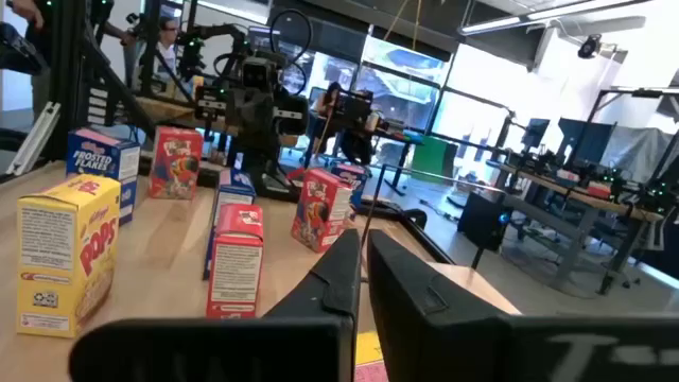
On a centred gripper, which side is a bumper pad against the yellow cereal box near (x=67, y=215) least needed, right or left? right
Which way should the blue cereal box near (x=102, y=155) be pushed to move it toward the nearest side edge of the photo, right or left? left
